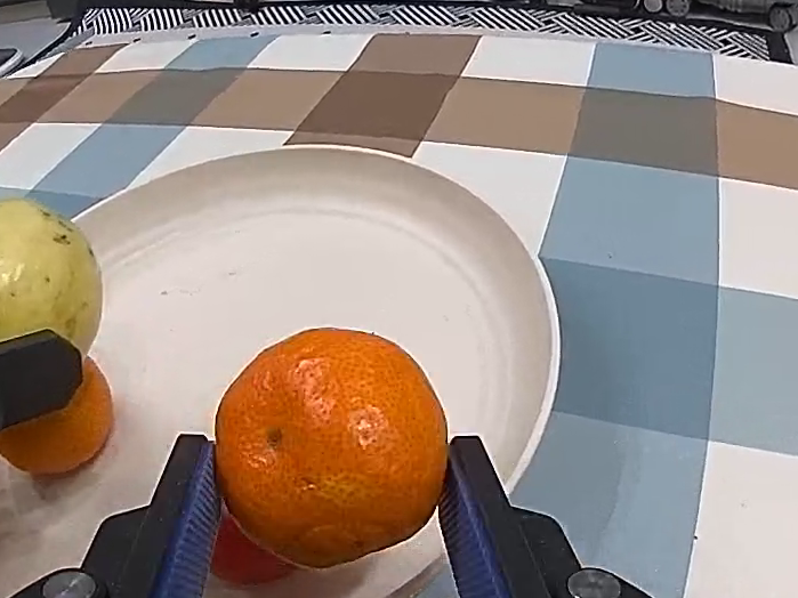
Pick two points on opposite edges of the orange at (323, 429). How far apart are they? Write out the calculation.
Real size ≈ 3.9 cm
Opposite edges: (287, 338), (371, 551)
Apparent size = √((371 - 287)² + (551 - 338)²) = 229 px
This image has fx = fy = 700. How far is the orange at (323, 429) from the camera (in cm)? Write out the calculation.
Depth = focal length · real size / apparent size = 700 · 3.9 / 229 = 11.9 cm
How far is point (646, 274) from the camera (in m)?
0.24
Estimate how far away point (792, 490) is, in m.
0.17
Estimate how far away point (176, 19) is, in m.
1.97
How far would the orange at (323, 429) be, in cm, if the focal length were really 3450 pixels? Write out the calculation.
Depth = focal length · real size / apparent size = 3450 · 3.9 / 229 = 58.8 cm
